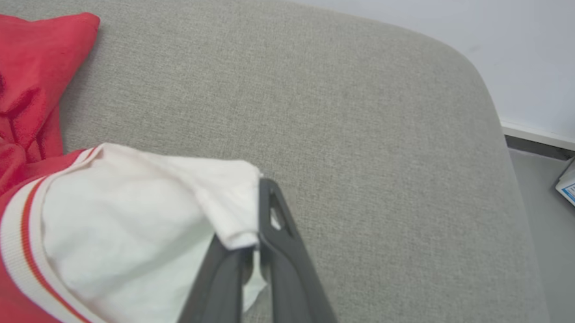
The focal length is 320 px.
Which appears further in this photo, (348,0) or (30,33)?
(348,0)

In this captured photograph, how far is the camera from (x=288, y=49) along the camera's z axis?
310 mm

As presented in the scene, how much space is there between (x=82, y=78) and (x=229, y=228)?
0.768 ft

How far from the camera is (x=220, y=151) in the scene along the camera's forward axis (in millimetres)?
232

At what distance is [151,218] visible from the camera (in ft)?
0.331

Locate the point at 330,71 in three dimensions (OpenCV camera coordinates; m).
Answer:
(0.040, -0.085, 0.306)

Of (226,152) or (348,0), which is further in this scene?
(348,0)

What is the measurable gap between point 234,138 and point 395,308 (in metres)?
0.160

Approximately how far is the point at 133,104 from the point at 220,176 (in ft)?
0.578

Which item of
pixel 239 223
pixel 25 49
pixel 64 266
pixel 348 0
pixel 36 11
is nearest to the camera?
pixel 239 223

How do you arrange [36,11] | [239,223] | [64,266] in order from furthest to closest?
[36,11] > [64,266] > [239,223]

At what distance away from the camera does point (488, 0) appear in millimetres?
523

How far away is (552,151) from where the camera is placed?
0.806 metres

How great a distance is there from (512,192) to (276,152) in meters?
0.213

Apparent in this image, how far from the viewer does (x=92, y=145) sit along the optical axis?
0.211m

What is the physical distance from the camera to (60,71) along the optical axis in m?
0.209

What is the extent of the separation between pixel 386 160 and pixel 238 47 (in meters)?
0.167

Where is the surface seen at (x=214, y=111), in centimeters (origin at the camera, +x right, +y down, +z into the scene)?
(-5.8, -4.0, 24.9)

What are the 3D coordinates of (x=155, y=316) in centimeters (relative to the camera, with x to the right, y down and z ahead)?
(-5.4, 6.3, 12.2)

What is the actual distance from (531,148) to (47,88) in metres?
0.956

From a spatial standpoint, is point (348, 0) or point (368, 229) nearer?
point (368, 229)

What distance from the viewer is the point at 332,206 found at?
23.3cm

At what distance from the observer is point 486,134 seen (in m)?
0.324
